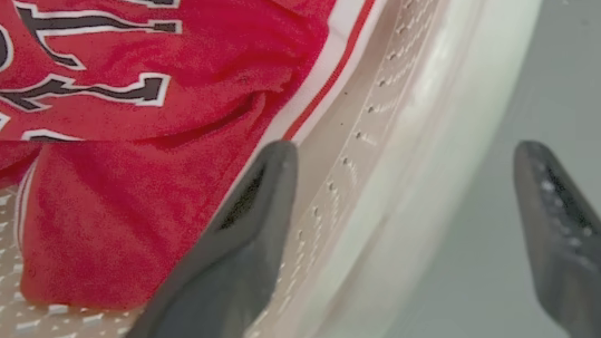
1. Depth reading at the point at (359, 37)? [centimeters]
The point at (359, 37) is at a depth of 22.4 centimeters.
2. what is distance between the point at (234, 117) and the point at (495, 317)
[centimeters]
The Euclidean distance from the point at (234, 117) to the point at (495, 317) measures 15.6 centimeters.
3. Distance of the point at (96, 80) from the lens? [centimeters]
The distance from the camera to the point at (96, 80) is 23.3 centimeters.
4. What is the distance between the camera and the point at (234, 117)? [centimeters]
Relative to the camera, the point at (234, 117) sits at a depth of 23.8 centimeters.
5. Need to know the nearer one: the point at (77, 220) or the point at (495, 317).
Out of the point at (77, 220) and the point at (495, 317), closest to the camera is the point at (77, 220).
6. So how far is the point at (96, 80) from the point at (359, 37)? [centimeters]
A string stretched from the point at (96, 80) to the point at (359, 37) would measure 10.6 centimeters.
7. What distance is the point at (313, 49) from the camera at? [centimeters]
Looking through the camera, the point at (313, 49) is about 23.5 centimeters away.
